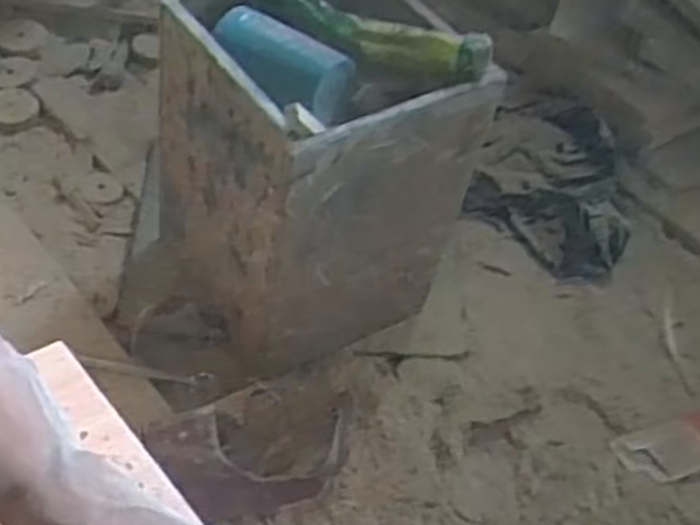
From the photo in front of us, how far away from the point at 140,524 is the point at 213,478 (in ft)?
1.348

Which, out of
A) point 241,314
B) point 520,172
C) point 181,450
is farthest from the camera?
point 520,172

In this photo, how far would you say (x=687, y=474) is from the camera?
95.0 cm

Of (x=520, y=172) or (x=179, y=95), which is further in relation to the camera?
(x=520, y=172)

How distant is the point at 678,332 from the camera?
3.627ft

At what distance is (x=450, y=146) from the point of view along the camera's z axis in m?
0.794

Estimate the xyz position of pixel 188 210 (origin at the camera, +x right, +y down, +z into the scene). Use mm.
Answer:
(-164, -53, 894)

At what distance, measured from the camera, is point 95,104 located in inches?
46.03

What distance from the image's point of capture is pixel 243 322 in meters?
0.856

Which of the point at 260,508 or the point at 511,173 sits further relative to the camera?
the point at 511,173

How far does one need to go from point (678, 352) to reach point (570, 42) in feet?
1.614

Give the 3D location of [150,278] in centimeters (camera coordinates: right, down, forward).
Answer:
(-21.7, 1.6, 94.9)

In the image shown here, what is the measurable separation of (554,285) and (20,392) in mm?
795

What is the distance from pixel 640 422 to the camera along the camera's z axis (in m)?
0.984

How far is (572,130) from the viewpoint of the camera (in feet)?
4.422

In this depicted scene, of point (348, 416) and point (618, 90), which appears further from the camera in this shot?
point (618, 90)

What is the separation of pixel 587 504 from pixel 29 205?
2.239 ft

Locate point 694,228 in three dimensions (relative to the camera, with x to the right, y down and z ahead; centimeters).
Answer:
(44.3, -4.0, 130.0)

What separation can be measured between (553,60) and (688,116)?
7.89 inches

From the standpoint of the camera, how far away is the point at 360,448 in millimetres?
867

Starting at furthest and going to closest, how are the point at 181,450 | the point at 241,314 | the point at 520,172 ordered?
the point at 520,172, the point at 241,314, the point at 181,450

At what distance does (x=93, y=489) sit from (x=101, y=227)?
67.6cm

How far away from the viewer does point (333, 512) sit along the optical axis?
82.5cm
